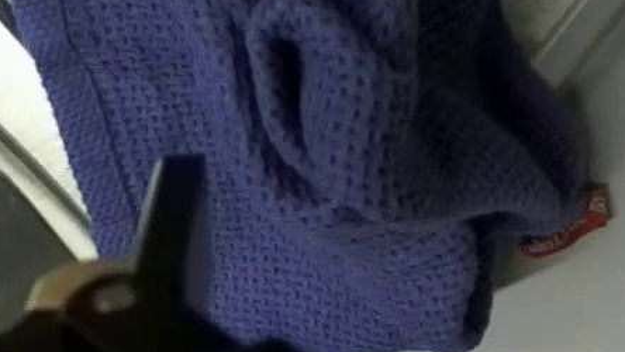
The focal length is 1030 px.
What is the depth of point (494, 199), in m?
0.29
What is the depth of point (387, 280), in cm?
31.7
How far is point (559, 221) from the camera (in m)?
0.33
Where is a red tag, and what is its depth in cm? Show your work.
Pixel: (542, 245)
Edge pixels: (535, 258), (609, 197)
Size in pixels = √((609 − 535)² + (258 − 197)²) = 96 px
Actual size ≈ 3.4 cm
Depth = focal length × actual size ÷ size in pixels = 1030 × 3.4 ÷ 96 = 36.5 cm
